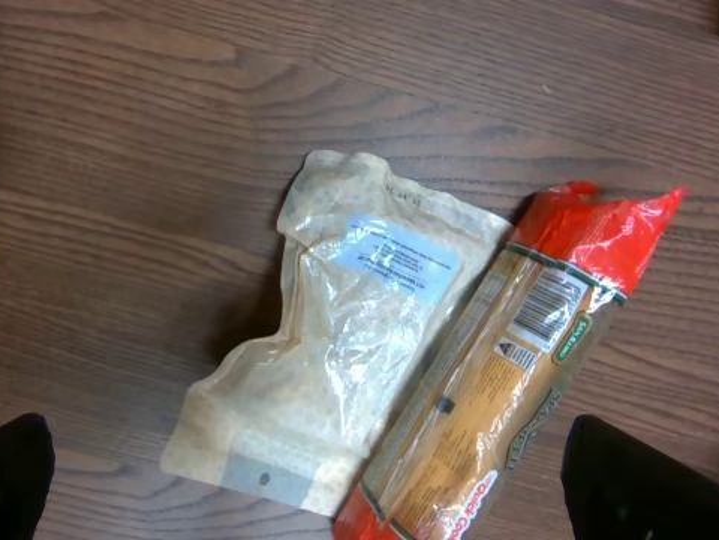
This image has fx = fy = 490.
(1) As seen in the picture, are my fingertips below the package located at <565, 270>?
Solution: yes
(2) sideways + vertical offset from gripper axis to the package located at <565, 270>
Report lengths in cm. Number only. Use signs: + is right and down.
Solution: [15.0, 4.7]
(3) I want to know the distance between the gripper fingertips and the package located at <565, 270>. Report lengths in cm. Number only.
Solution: 23.5
